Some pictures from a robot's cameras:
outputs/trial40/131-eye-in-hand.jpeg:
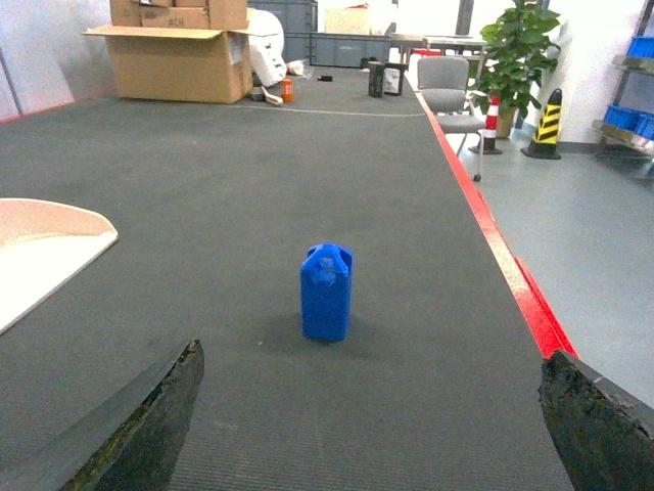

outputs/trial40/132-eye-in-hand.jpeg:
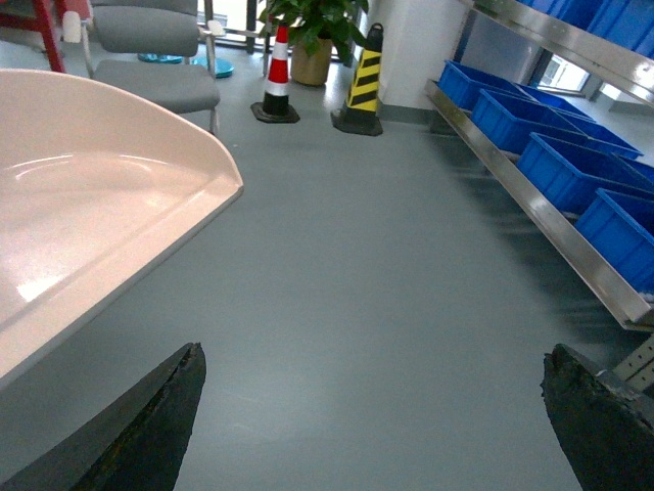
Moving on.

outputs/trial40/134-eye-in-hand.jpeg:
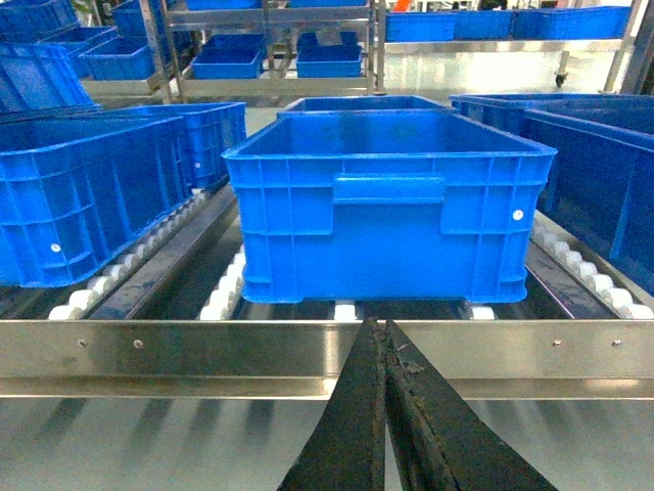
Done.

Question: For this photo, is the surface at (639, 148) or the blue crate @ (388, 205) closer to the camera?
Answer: blue crate @ (388, 205)

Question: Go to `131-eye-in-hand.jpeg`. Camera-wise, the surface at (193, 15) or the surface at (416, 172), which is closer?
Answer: surface at (416, 172)

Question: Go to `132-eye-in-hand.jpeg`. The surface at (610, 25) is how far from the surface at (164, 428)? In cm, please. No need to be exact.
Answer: 191

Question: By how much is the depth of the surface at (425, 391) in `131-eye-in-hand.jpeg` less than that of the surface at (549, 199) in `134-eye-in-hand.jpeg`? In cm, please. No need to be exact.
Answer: 35

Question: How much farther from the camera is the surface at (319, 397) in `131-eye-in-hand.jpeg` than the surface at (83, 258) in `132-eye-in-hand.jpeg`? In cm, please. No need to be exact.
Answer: 11

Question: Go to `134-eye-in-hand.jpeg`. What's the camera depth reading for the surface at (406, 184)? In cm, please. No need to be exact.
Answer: 38

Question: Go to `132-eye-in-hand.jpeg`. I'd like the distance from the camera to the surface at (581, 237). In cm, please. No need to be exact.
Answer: 151

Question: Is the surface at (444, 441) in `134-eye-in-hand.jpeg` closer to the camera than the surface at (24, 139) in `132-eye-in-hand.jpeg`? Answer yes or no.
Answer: Yes.

